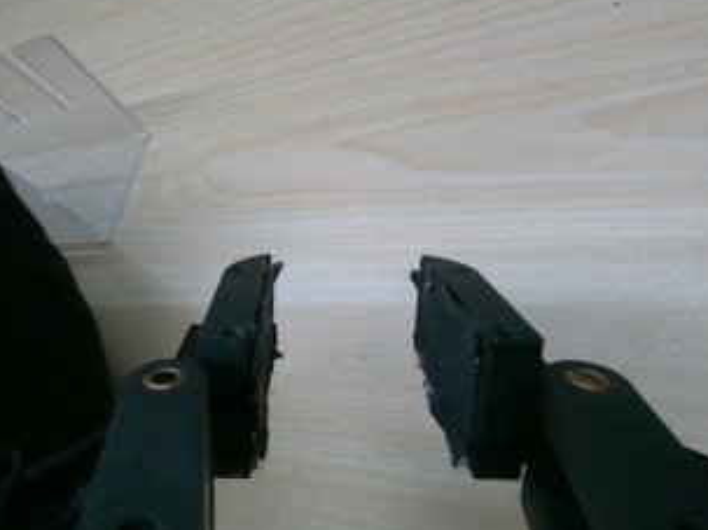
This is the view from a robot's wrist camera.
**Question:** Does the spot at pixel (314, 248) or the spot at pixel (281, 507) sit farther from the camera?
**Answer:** the spot at pixel (314, 248)

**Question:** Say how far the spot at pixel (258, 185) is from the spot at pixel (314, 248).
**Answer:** 4.5 cm

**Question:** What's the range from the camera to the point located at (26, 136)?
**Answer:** 26.8 cm

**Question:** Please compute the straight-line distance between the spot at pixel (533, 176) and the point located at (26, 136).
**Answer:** 26.5 cm

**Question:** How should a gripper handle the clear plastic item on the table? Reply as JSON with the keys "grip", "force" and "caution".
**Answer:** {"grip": "pinch one of the thin flat walls between the fingers", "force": "gentle", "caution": "the plastic looks thin and could crack or slip, and its clear edges can be hard to see"}

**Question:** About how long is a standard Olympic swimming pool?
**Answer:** 50 metres

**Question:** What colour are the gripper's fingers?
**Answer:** Black, or very dark grey

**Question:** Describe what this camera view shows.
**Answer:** Two dark gripper fingers with worn, ragged inner pads are held open over a pale surface with a wood grain pattern. A clear plastic item with slots is partly in view at the upper left. Below it, at the left edge, is a large black shape.

